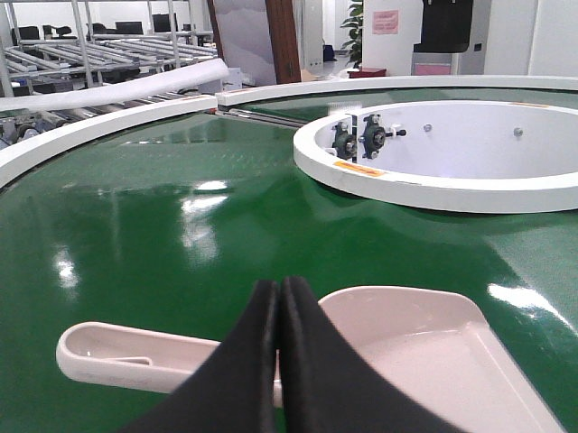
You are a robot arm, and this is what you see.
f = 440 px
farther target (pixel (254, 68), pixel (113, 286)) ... pixel (254, 68)
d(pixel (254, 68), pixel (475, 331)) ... 191.9 centimetres
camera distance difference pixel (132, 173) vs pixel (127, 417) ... 49.4 centimetres
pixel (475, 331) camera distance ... 34.9 centimetres
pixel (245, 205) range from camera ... 63.1 centimetres
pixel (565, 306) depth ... 37.9 centimetres
